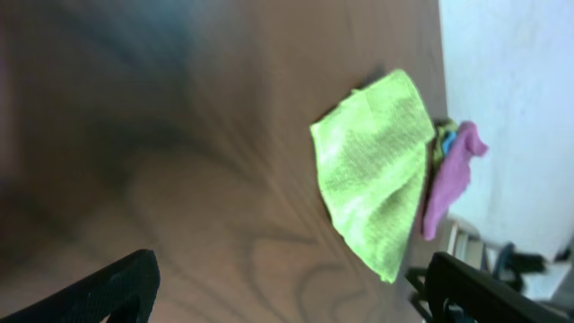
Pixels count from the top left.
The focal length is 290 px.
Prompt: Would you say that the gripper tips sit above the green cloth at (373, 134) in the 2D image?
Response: no

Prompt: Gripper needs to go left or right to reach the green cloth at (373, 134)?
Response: right

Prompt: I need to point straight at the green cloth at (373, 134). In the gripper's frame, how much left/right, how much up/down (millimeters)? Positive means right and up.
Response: 87, -34

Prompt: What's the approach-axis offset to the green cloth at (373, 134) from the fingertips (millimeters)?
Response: 211

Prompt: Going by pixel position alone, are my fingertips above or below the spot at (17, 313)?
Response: above

